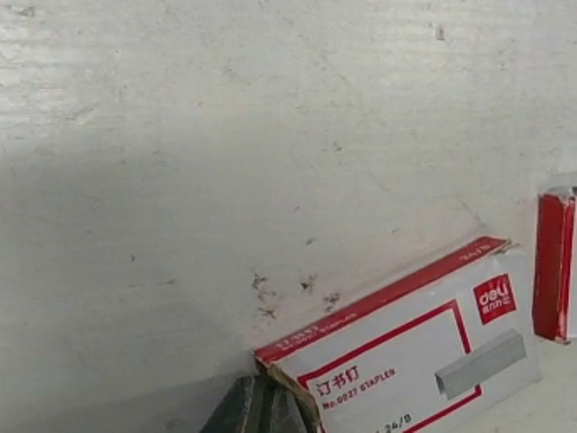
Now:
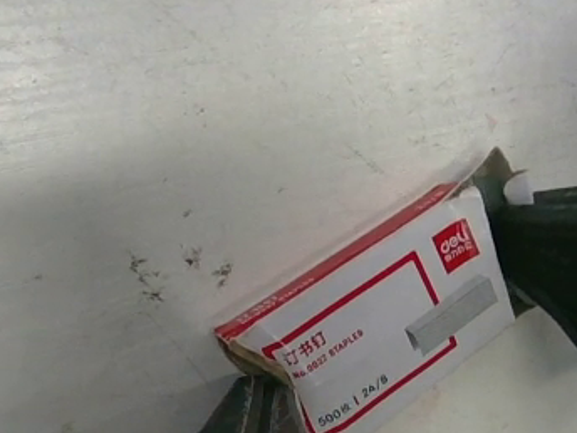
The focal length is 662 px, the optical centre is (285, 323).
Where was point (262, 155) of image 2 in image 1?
[384, 197]
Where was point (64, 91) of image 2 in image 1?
[224, 116]
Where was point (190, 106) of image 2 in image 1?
[329, 144]
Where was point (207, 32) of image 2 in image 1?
[355, 79]
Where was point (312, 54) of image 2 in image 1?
[442, 111]
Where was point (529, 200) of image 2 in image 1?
moved
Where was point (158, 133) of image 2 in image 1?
[298, 165]
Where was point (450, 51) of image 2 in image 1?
[561, 123]
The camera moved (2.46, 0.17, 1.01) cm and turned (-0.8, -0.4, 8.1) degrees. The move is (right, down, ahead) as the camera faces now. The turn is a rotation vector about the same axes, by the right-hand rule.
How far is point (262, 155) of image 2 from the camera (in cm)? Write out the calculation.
In image 1: (384, 197)
Lens distortion: small
Without the rotation = (384, 197) rotated by (0.8, 0.4, -8.1) degrees = (370, 174)
Disparity in x = 370 - 262 = 108 px
Pixels from centre = 370 - 285 = 85 px
Depth = (focal length * move right - pixels from centre * move ahead) / disparity = (662 * 2.46 - 85 * 1.01) / 108 = (1628.52 - 85.85) / 108 = 1542.67 / 108 = 14.3 cm
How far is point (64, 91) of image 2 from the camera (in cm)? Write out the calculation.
In image 1: (224, 116)
Lens distortion: small
Without the rotation = (224, 116) rotated by (0.8, 0.4, -8.1) degrees = (199, 116)
Disparity in x = 199 - 64 = 135 px
Pixels from centre = 199 - 285 = -86 px
Depth = (focal length * move right - pixels from centre * move ahead) / disparity = (662 * 2.46 - (-86) * 1.01) / 135 = (1628.52 - (-86.86)) / 135 = 1715.38 / 135 = 12.7 cm
